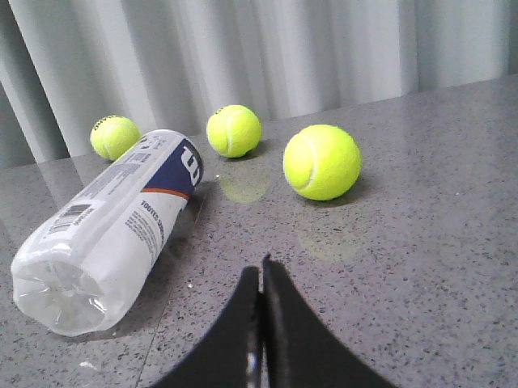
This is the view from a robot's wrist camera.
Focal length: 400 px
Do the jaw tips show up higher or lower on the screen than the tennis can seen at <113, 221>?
The jaw tips are lower in the photo.
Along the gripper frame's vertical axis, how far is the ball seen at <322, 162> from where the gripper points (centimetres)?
It's 2.2 centimetres down in the gripper's frame.
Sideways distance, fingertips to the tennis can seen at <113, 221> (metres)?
Looks like 0.093 metres to the left.
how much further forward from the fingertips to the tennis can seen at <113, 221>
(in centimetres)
Looks like 13.2 centimetres.
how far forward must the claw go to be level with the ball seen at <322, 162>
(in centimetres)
The ball seen at <322, 162> is 20.2 centimetres ahead.
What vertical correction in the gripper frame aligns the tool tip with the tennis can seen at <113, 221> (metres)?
You'd move 0.040 metres down.
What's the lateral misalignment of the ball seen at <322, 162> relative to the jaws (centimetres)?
Around 5.0 centimetres to the right.
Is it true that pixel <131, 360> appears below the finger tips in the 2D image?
Yes.
